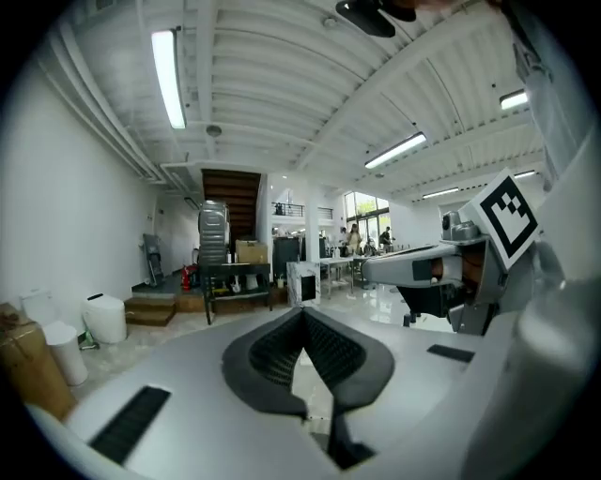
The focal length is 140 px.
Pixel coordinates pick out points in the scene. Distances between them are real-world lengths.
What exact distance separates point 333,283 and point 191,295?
9.466 ft

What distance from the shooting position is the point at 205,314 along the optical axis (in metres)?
1.934

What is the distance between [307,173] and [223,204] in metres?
1.929

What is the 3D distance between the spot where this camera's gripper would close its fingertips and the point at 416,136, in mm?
2574

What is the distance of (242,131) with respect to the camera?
184.0cm

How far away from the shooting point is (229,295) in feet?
6.478

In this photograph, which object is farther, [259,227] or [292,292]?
[259,227]

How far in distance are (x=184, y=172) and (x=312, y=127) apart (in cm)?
272.3

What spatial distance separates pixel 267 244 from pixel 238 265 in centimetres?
97.5

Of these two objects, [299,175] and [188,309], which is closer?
[188,309]

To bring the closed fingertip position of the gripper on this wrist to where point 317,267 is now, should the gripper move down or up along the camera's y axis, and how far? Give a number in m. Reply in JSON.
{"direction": "down", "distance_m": 0.456}

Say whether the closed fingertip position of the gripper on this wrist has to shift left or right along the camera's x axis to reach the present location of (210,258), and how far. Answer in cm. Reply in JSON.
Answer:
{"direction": "left", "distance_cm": 167.7}

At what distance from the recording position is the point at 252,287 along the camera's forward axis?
2.574m

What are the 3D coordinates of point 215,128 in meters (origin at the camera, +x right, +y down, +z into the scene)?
(-1.053, -1.359, 1.319)

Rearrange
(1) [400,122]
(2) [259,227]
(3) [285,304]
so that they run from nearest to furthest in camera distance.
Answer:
(1) [400,122] < (3) [285,304] < (2) [259,227]

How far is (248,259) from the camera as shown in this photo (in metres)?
2.365

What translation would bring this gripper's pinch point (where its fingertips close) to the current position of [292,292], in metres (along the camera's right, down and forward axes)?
(-0.168, 0.925, 2.360)

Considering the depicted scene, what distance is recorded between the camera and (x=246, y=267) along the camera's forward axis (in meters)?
1.965

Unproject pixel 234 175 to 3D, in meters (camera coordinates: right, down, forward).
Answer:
(-1.477, -1.403, 2.803)

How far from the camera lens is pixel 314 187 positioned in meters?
3.124

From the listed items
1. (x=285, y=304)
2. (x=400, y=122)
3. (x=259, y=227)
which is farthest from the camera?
(x=259, y=227)

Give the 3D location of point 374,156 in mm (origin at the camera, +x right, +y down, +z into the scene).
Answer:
(1515, -1736, 2514)

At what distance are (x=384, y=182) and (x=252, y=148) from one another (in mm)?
3735

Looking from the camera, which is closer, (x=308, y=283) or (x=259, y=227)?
(x=308, y=283)

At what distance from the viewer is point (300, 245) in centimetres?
336.9

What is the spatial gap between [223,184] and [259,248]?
1785mm

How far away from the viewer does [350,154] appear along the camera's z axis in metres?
2.541
